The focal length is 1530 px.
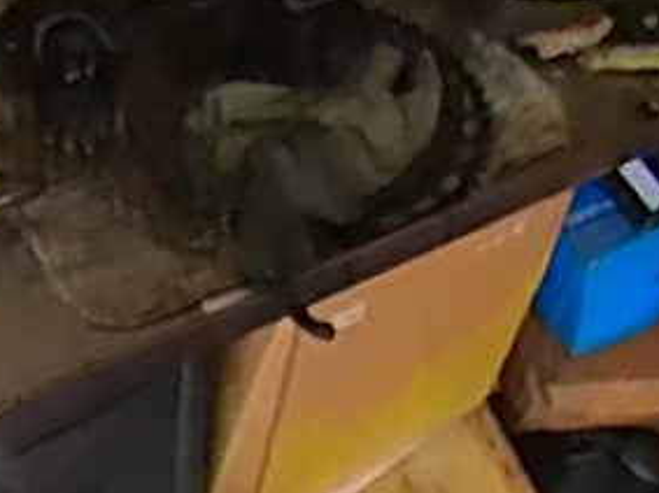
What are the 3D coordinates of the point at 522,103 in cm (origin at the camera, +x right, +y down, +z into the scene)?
(10.8, -8.0, 86.1)

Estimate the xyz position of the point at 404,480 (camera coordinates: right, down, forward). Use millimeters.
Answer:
(57, 180, 1185)

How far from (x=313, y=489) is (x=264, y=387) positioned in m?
0.13

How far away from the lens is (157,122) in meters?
0.81

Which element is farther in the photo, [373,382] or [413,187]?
[373,382]

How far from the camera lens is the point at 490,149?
83.3 centimetres

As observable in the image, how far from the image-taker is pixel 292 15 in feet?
2.86

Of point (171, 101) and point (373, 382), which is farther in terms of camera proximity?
point (373, 382)

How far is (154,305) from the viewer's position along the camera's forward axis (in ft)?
2.44

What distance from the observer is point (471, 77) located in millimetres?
874

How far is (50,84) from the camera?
2.698 feet

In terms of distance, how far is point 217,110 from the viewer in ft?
2.56

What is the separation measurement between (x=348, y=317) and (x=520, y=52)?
0.602 ft

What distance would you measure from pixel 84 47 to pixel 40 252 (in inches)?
5.18

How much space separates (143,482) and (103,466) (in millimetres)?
30

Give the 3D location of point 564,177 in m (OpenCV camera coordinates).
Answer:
(0.125, -0.037, 0.817)

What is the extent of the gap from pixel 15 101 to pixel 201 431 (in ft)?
0.73

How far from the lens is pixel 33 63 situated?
83.3cm

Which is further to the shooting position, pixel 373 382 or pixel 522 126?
pixel 373 382

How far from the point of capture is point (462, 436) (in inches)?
46.94

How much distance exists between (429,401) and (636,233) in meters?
0.22
